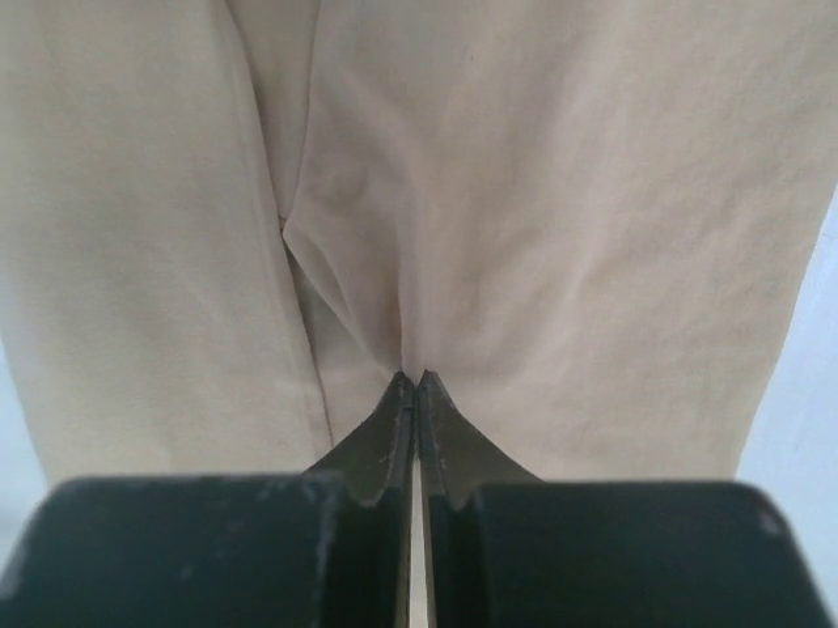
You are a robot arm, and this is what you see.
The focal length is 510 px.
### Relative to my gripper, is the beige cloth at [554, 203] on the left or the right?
right

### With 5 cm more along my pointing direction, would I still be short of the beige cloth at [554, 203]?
no

